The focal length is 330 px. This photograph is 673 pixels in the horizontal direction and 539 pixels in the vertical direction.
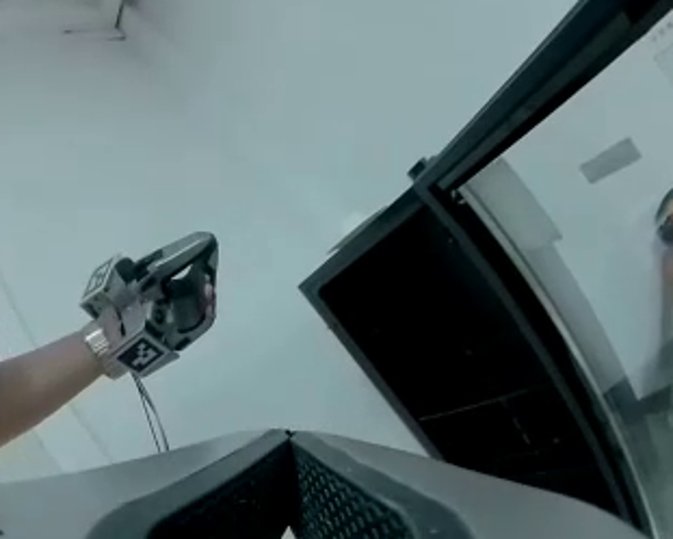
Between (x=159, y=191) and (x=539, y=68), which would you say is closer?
(x=539, y=68)

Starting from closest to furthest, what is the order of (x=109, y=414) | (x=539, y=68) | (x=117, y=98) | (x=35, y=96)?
(x=539, y=68)
(x=109, y=414)
(x=35, y=96)
(x=117, y=98)

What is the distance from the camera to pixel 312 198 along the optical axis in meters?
1.15

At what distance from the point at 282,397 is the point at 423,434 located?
0.42 metres

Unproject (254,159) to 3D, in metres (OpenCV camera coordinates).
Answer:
(-0.317, -0.437, 1.214)

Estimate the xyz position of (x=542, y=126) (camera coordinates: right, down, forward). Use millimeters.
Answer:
(183, -124, 254)

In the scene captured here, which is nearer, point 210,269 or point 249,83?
point 210,269

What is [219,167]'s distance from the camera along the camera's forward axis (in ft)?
3.85

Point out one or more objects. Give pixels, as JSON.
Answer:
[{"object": "thin black cable", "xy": [148, 416]}]

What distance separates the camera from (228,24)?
1.07m

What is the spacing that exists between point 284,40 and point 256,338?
3.334ft

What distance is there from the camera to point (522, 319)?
1.248ft

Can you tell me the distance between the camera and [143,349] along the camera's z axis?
0.32 m

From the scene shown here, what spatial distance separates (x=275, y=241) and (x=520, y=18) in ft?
3.27

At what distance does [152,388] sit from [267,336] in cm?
36.3

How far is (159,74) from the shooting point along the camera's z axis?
4.198ft

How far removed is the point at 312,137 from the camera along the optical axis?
1.08m

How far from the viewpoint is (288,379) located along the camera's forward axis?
916 millimetres
